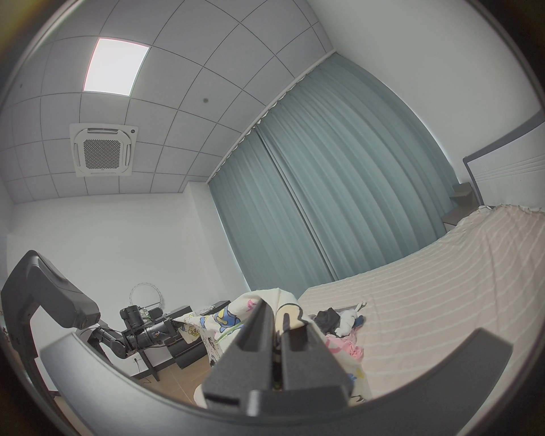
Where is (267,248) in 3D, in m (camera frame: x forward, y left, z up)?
(2.242, 0.076, -0.467)

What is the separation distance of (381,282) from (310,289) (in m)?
0.832

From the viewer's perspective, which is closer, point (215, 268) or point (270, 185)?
point (270, 185)

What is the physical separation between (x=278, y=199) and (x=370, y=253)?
4.373 ft

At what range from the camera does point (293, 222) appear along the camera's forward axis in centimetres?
192.2

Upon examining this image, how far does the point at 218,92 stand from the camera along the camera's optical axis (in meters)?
1.423

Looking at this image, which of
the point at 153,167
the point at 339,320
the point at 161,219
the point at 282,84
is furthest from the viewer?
the point at 161,219

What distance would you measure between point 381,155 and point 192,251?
126.57 inches

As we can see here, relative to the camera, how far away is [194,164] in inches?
94.76

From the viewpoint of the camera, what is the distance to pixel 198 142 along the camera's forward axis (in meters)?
2.011

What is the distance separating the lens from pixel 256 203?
7.459 ft

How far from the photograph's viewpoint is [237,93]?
1554 millimetres

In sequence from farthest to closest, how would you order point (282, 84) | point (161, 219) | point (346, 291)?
point (161, 219), point (282, 84), point (346, 291)

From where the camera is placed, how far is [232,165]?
8.424ft

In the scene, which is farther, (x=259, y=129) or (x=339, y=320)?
(x=259, y=129)

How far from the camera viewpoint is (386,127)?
1146 mm

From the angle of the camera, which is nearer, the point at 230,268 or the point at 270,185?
the point at 270,185

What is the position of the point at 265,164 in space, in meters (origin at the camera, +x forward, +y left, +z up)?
(2.114, 0.104, 0.804)

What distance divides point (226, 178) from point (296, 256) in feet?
6.253

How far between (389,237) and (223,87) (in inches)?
100.99

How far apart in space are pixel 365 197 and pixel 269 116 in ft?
5.959

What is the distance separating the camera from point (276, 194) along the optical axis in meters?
2.044

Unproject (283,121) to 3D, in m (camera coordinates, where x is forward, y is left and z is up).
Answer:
(1.874, -0.157, 1.389)
